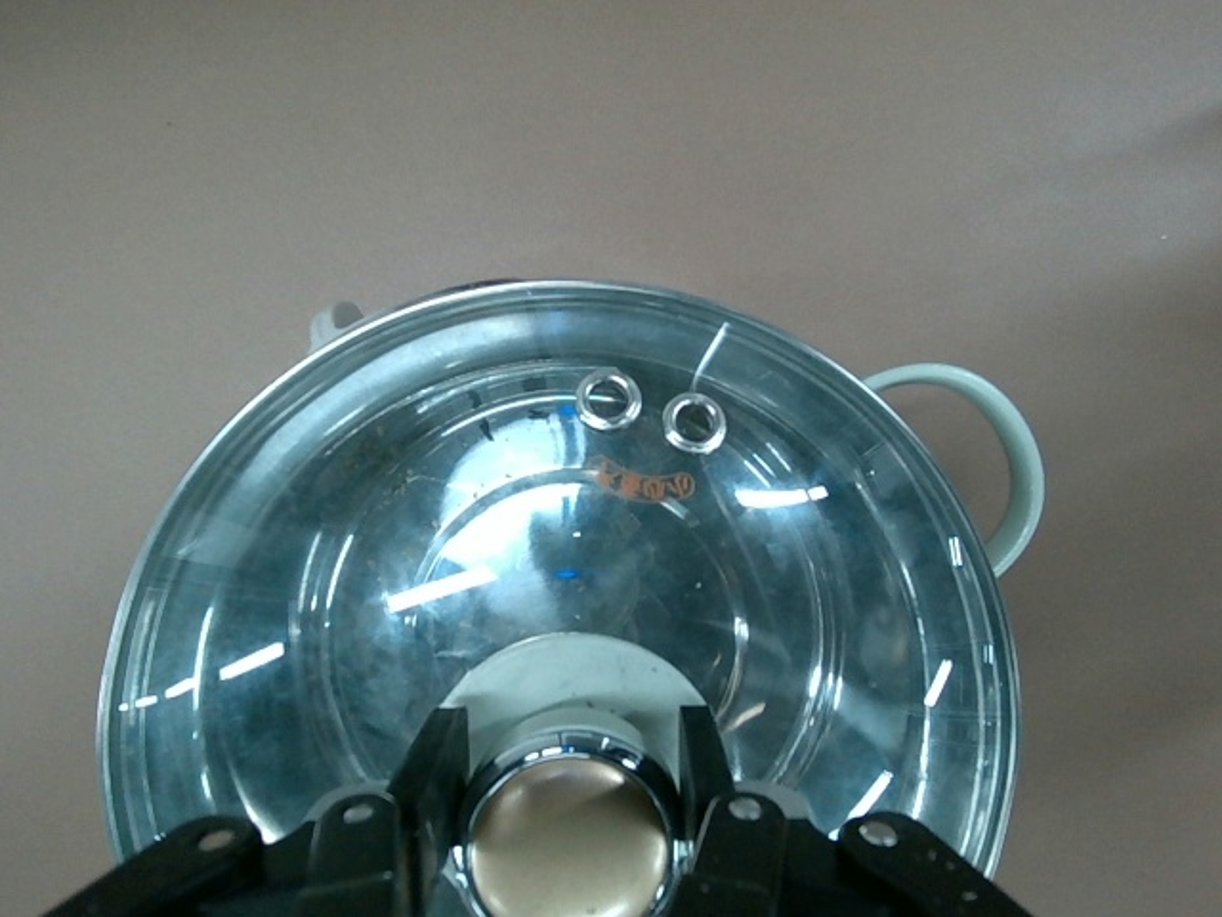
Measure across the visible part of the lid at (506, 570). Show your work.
Actual size: about 22.2 cm
Edges: (139, 564), (994, 579)
Size in the image = sqrt((994 - 139)^2 + (579 - 564)^2) = 855 px
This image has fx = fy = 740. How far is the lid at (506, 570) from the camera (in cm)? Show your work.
Depth = focal length * actual size / size in the image = 740 * 22.2 / 855 = 19.2 cm
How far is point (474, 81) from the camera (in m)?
0.324
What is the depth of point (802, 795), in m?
0.211
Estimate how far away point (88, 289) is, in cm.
31.9
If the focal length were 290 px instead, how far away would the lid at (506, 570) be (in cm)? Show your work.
Depth = focal length * actual size / size in the image = 290 * 22.2 / 855 = 7.5 cm
